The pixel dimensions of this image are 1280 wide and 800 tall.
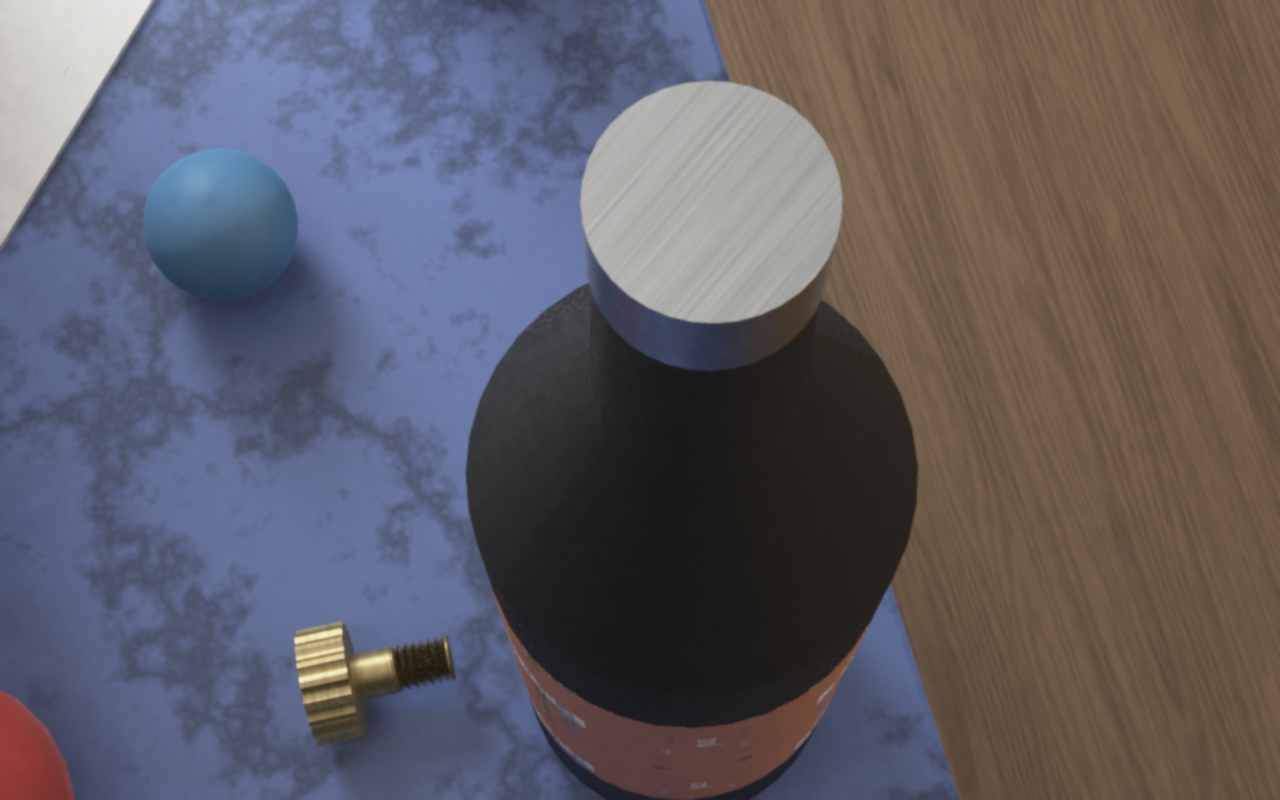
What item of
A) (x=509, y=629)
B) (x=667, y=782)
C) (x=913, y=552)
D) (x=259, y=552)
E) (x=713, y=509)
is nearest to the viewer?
(x=713, y=509)

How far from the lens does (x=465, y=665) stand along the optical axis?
522mm

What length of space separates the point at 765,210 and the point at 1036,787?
1.084 meters

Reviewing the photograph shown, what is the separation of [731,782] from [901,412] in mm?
142

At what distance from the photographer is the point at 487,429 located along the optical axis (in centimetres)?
33.7

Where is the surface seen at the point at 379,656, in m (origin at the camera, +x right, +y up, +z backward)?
(-0.064, -0.063, -0.503)

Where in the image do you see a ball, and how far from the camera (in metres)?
(220, 224), 0.518 metres

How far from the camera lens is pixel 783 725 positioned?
397mm

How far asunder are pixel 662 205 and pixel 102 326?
1.142 feet

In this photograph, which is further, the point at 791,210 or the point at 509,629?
the point at 509,629

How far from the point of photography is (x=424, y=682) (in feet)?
1.662

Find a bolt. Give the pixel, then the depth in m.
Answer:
[358,677], 0.501 m

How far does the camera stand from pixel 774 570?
31.2 centimetres

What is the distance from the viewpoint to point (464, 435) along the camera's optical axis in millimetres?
541

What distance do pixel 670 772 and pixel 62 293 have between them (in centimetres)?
23.1

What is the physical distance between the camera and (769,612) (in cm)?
31.9

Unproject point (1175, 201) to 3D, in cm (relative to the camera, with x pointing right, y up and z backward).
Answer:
(36.0, 13.3, -137.8)

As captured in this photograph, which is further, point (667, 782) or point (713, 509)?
point (667, 782)

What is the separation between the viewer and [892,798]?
0.512 metres
